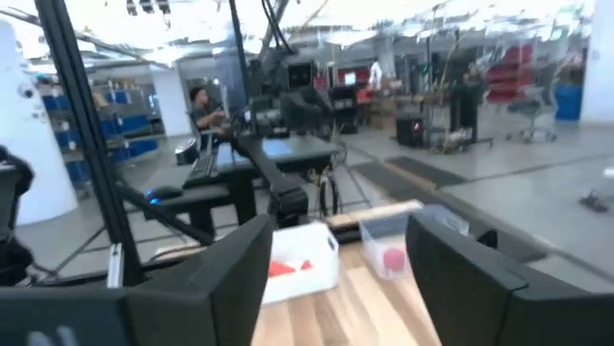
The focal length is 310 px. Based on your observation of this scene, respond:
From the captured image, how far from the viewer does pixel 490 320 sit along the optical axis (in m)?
0.063

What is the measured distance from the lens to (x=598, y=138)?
4.472m

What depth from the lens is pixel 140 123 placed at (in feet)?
15.104

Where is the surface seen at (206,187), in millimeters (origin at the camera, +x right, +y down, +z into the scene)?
(-384, 44, 1149)

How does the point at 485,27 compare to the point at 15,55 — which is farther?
the point at 485,27

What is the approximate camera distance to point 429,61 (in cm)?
483.7

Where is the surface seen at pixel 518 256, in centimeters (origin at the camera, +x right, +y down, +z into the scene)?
(139.2, 53.4, 205.5)

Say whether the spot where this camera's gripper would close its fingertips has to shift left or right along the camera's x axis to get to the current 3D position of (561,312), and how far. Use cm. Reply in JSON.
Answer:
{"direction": "right", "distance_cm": 2.8}

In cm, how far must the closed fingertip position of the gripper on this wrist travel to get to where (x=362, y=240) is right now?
68.9

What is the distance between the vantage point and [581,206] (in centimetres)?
262.2

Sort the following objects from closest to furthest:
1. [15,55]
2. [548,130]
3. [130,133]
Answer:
[15,55]
[130,133]
[548,130]

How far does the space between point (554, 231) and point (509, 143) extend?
9.595 feet

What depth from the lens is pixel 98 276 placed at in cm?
70.4

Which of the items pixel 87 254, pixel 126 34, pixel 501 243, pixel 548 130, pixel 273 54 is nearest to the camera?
pixel 273 54

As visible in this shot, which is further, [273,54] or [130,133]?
[130,133]

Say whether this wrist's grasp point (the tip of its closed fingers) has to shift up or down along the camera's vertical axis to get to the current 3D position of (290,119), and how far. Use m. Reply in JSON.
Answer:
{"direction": "up", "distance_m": 0.114}

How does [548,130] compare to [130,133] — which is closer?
[130,133]

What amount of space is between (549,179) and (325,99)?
12.258 ft

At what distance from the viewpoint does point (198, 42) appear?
4419 millimetres

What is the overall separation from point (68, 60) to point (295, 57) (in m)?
0.413

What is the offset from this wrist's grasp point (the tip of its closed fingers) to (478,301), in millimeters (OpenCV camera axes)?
(26, 9, -43)

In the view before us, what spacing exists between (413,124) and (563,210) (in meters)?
2.709

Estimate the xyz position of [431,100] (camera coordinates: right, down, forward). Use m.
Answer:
(1.903, -1.190, 4.870)

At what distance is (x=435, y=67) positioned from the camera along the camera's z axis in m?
4.854

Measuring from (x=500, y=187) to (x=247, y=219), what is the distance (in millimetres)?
3014

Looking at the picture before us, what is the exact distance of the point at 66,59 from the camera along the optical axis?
0.557m

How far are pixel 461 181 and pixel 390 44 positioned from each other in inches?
98.63
